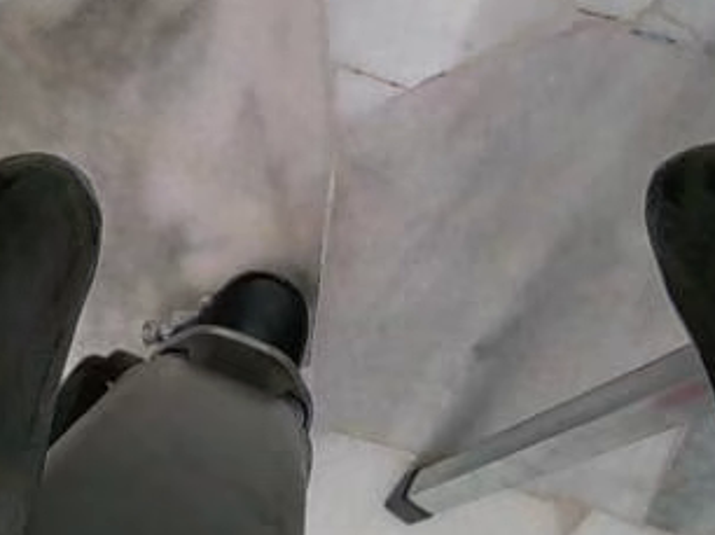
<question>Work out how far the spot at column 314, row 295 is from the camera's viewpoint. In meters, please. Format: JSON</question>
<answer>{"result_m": 0.613}</answer>
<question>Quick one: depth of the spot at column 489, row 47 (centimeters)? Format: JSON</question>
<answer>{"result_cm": 59.9}</answer>
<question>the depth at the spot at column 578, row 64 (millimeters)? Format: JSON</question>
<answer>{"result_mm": 604}</answer>
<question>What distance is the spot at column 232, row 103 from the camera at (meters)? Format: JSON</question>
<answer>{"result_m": 0.591}</answer>
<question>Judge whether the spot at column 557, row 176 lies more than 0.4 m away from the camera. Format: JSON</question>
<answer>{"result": true}</answer>
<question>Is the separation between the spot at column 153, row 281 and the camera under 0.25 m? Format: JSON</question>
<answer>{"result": false}</answer>
